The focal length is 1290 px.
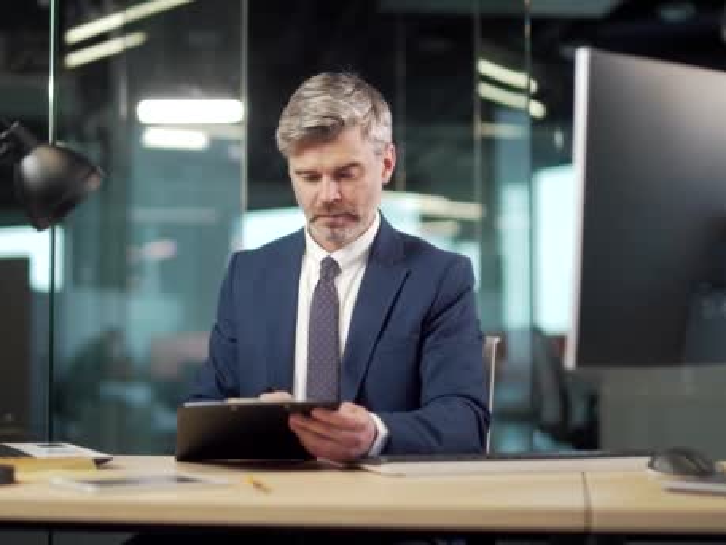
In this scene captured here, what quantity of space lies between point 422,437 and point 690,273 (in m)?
0.68

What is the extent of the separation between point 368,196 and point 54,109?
1.67 metres

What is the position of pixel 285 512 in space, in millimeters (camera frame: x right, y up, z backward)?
(-96, -298, -1601)

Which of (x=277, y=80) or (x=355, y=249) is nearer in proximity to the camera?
(x=355, y=249)

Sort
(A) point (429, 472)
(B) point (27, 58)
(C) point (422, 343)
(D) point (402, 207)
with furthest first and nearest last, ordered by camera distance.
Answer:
(D) point (402, 207), (B) point (27, 58), (C) point (422, 343), (A) point (429, 472)

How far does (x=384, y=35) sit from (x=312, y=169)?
14.3 ft

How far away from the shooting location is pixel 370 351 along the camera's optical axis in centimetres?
246

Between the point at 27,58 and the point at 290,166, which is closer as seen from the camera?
the point at 290,166

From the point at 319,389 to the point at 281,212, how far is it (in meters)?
2.67

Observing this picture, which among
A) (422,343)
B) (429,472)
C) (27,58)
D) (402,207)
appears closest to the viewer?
(429,472)

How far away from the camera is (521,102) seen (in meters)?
5.52

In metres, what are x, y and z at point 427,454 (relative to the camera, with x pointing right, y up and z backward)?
(0.11, -0.31, -2.17)

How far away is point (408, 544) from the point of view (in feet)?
6.61

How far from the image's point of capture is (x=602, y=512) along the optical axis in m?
1.57

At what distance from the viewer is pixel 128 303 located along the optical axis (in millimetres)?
5515

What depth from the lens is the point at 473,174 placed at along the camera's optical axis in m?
6.09

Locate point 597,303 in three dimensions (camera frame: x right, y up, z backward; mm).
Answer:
(309, -41, -1706)

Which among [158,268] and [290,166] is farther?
[158,268]

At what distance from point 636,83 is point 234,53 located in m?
3.26

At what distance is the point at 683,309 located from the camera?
1.75m

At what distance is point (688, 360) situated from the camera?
177 centimetres

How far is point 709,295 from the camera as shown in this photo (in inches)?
69.6

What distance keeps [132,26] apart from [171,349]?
1.36m
